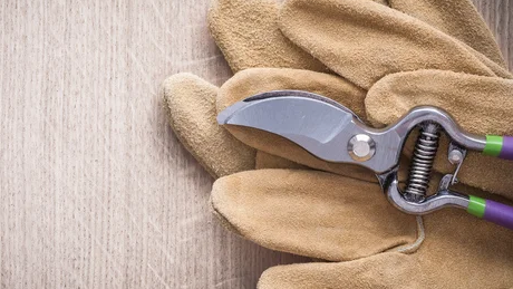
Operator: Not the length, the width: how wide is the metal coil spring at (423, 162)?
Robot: approximately 8 millimetres
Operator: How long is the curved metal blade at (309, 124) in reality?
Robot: approximately 67 millimetres
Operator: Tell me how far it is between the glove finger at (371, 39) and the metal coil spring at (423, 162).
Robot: approximately 55 millimetres
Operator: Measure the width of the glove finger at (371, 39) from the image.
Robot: approximately 34 millimetres
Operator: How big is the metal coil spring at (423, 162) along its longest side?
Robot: approximately 32 millimetres
